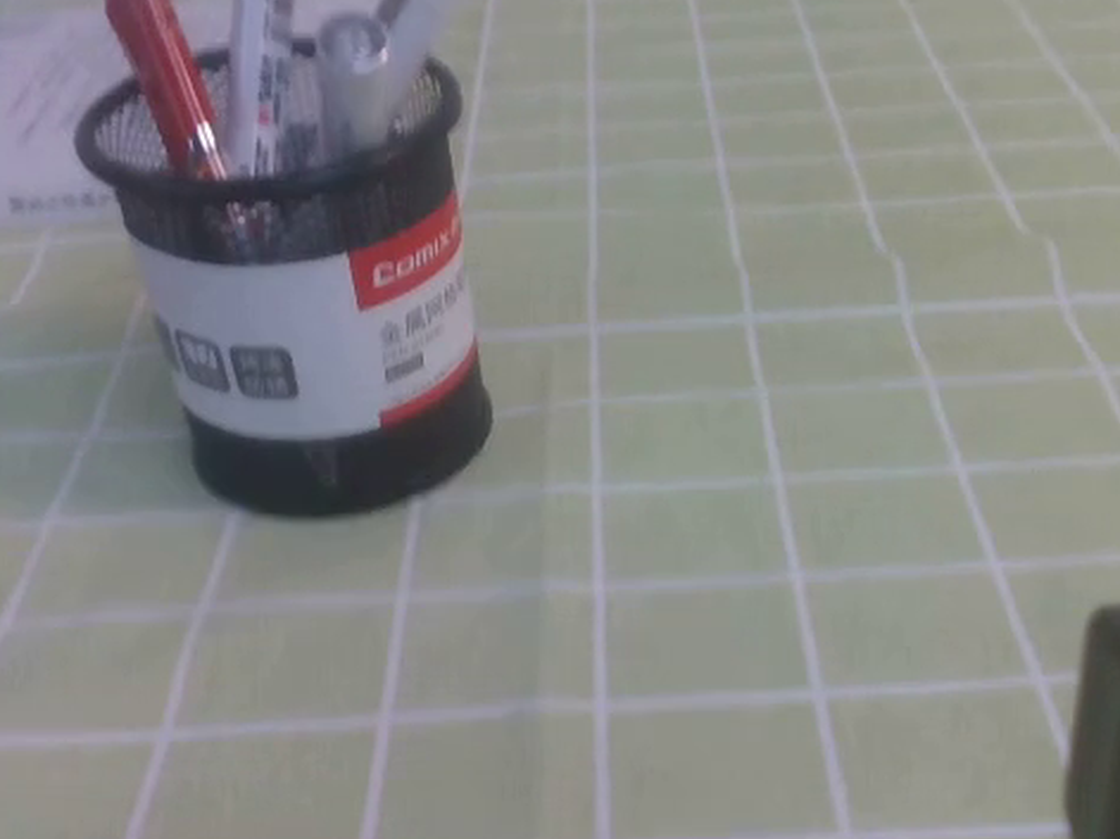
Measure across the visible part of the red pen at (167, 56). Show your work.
Actual span ≈ 1.4 cm
Edge pixels: (134, 70), (189, 48)
Span in the image = √((189 − 134)² + (70 − 48)²) = 59 px
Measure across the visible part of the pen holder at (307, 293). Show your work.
Actual span ≈ 7.3 cm
Edge pixels: (152, 305), (462, 274)
Span in the image = √((462 − 152)² + (305 − 274)²) = 312 px
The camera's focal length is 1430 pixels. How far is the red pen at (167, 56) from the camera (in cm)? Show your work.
Depth = focal length × actual span ÷ span in the image = 1430 × 1.4 ÷ 59 = 33.9 cm
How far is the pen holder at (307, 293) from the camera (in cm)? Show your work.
Depth = focal length × actual span ÷ span in the image = 1430 × 7.3 ÷ 312 = 33.5 cm
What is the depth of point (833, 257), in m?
0.467
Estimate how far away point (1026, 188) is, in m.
0.499
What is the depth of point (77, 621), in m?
0.344
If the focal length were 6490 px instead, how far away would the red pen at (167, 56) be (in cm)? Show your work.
Depth = focal length × actual span ÷ span in the image = 6490 × 1.4 ÷ 59 = 154.0 cm
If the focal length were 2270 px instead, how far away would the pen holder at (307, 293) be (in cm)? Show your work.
Depth = focal length × actual span ÷ span in the image = 2270 × 7.3 ÷ 312 = 53.1 cm
